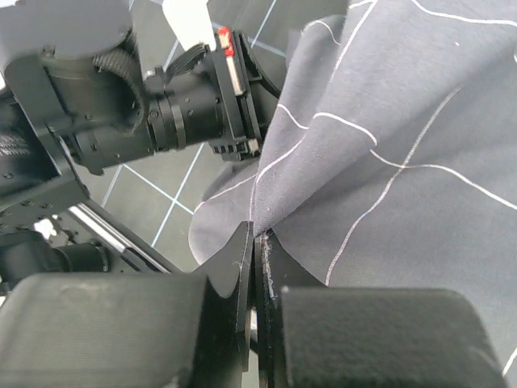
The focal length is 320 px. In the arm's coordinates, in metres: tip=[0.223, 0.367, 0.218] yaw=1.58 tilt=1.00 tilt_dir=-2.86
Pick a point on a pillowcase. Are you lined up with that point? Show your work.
Pillowcase: pixel (388, 121)
Spot straight below the gripper: (330, 223)
Error right in the image ≈ 0.060 m
Error up in the image ≈ 0.058 m
Image right, in the arm's axes = (cos(yaw), sin(yaw)) = (cos(1.58), sin(1.58)) = (-0.009, 1.000)
Image up, in the arm's axes = (-sin(yaw), cos(yaw)) = (-1.000, -0.009)
Move = error right × image right + error up × image up = 0.060 × (-0.009, 1.000) + 0.058 × (-1.000, -0.009) = (-0.059, 0.059) m
New position = tip + move = (0.223, 0.367) + (-0.059, 0.059) = (0.164, 0.426) m
Length of the move = √((-0.059)² + 0.059²) = 0.083 m
Lined up (within 0.02 m)? 0.083 ≥ 0.02, so no
